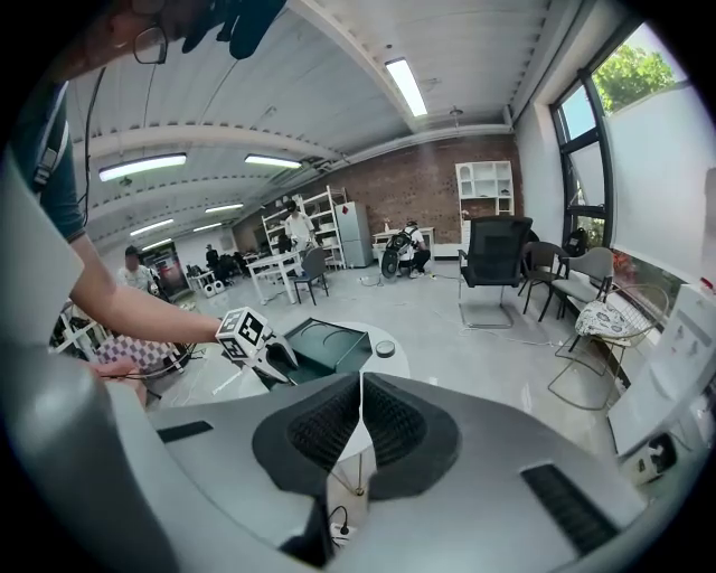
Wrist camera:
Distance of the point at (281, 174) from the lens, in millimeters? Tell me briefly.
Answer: The depth of the point at (281, 174) is 5835 mm.
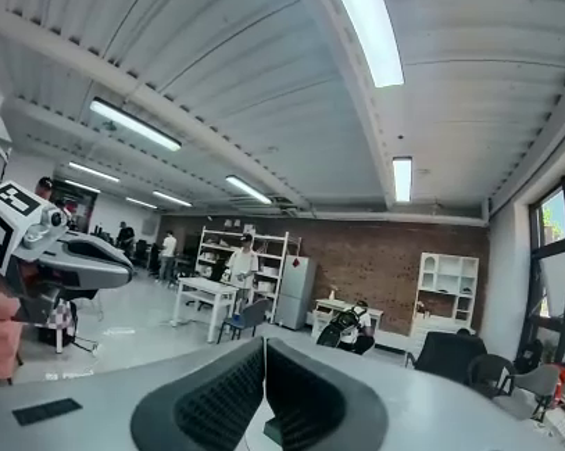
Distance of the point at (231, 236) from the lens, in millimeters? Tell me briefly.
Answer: The depth of the point at (231, 236) is 8701 mm.
